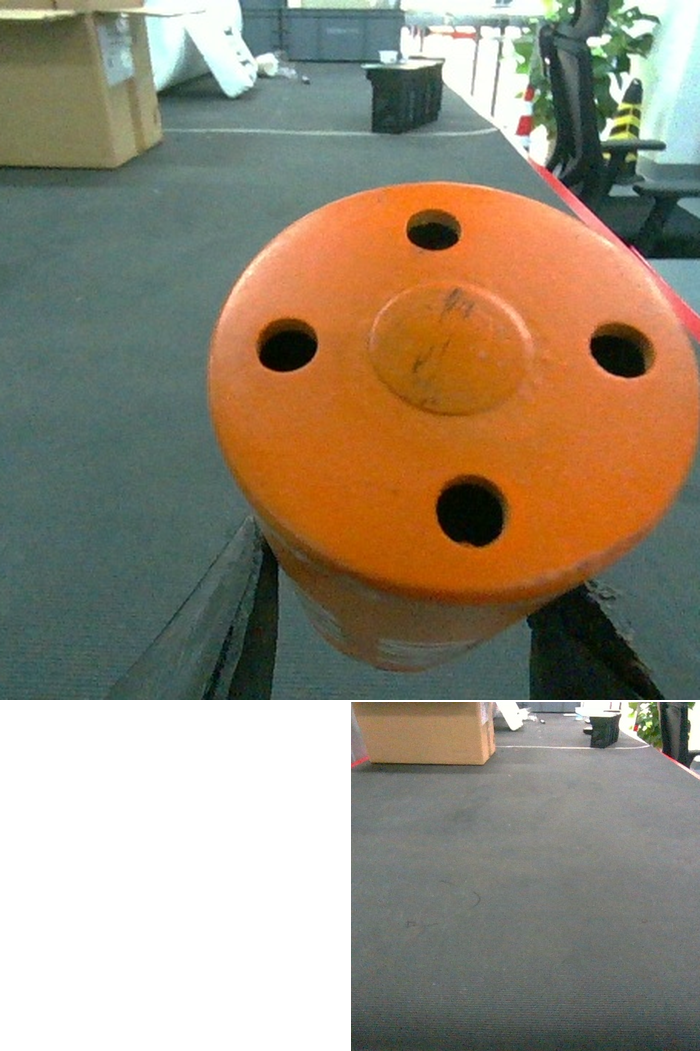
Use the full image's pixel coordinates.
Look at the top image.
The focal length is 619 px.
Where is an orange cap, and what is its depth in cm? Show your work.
Position in the image: (455, 408)
Edge pixels: (253, 506), (653, 286)
Size in the image = √((653 - 253)² + (506 - 286)²) = 457 px
Actual size ≈ 5.0 cm
Distance = focal length · actual size / size in the image = 619 · 5.0 / 457 = 6.8 cm
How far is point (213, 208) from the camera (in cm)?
92.0
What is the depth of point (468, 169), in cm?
110.8
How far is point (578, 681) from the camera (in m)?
0.078
